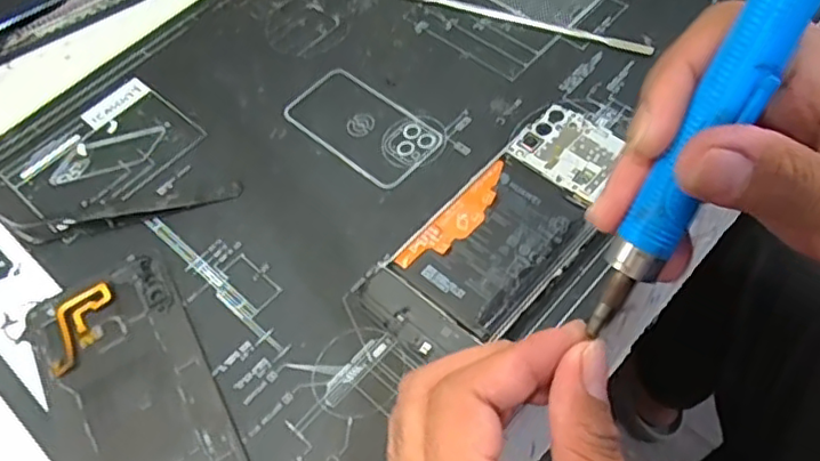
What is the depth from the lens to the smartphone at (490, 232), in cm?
34.0
